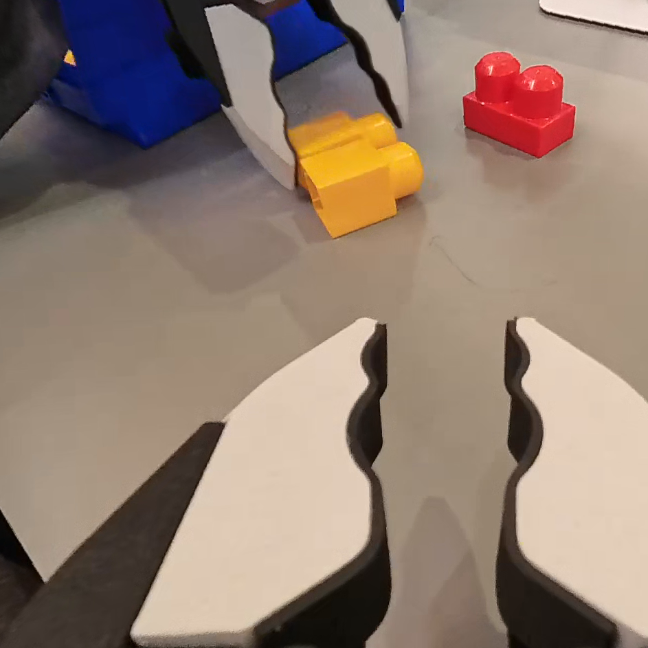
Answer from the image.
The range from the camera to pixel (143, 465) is nine inches.
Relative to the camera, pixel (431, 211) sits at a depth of twelve inches.
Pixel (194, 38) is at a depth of eleven inches.
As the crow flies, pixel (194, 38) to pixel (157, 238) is four inches.
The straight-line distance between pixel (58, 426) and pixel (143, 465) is two inches.
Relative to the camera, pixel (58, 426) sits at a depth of ten inches.
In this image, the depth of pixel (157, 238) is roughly fourteen inches.
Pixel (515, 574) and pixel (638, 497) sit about one inch from each other.
